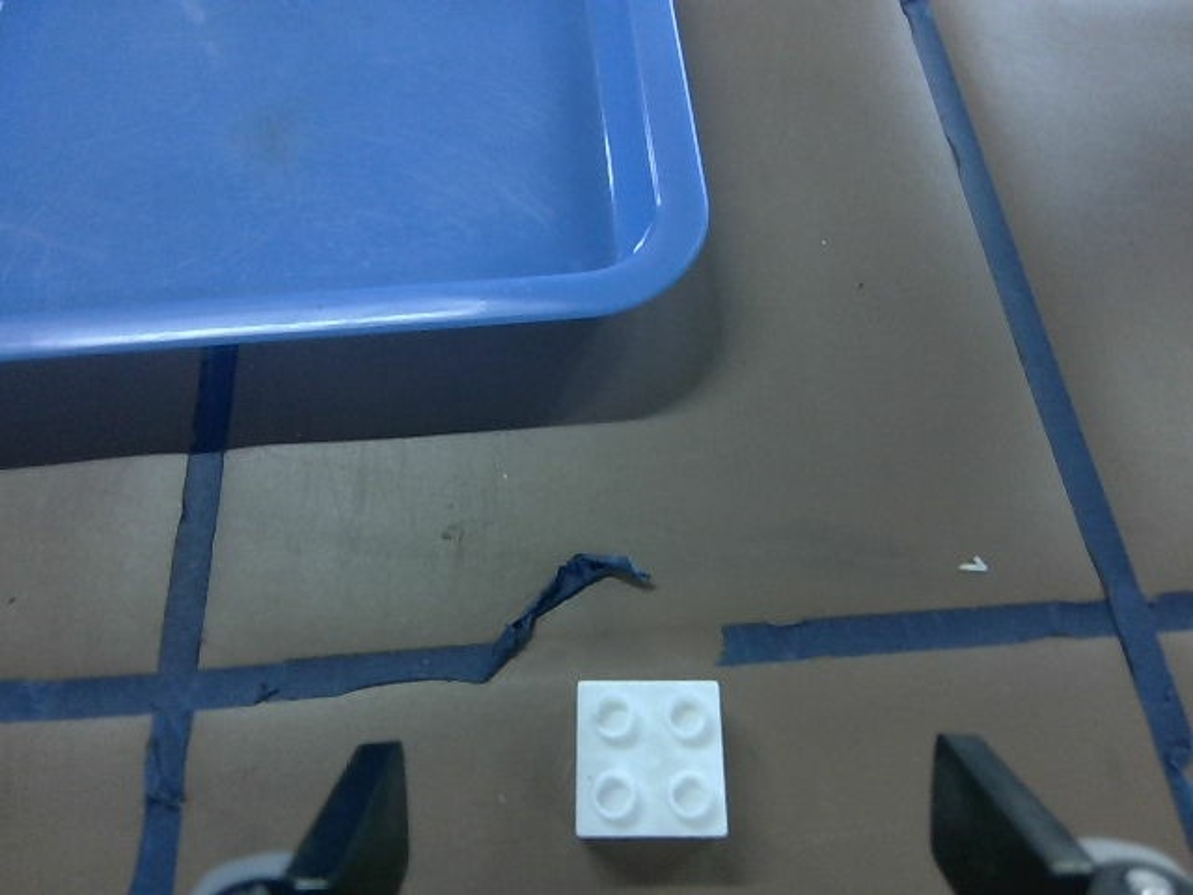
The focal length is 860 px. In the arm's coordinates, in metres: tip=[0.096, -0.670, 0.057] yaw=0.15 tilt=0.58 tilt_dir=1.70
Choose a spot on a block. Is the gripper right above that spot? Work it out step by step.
Block: pixel (647, 735)
Spot straight below the gripper: (659, 781)
Error right in the image ≈ -0.002 m
Error up in the image ≈ 0.009 m
Image right, in the arm's axes = (cos(yaw), sin(yaw)) = (cos(0.15), sin(0.15)) = (0.989, 0.149)
Image up, in the arm's axes = (-sin(yaw), cos(yaw)) = (-0.149, 0.989)
Move = error right × image right + error up × image up = -0.002 × (0.989, 0.149) + 0.009 × (-0.149, 0.989) = (-0.003, 0.009) m
New position = tip + move = (0.096, -0.670) + (-0.003, 0.009) = (0.093, -0.661) m
Length of the move = √((-0.003)² + 0.009²) = 0.009 m
Lined up (within 0.02 m)? 0.009 < 0.02, so yes
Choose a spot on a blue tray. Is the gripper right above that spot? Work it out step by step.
Blue tray: pixel (230, 168)
Spot straight below the gripper: (659, 781)
Error right in the image ≈ -0.132 m
Error up in the image ≈ 0.192 m
Image right, in the arm's axes = (cos(yaw), sin(yaw)) = (cos(0.15), sin(0.15)) = (0.989, 0.149)
Image up, in the arm's axes = (-sin(yaw), cos(yaw)) = (-0.149, 0.989)
Move = error right × image right + error up × image up = -0.132 × (0.989, 0.149) + 0.192 × (-0.149, 0.989) = (-0.159, 0.170) m
New position = tip + move = (0.096, -0.670) + (-0.159, 0.170) = (-0.063, -0.500) m
Length of the move = √((-0.159)² + 0.170²) = 0.233 m
Lined up (within 0.02 m)? 0.233 ≥ 0.02, so no
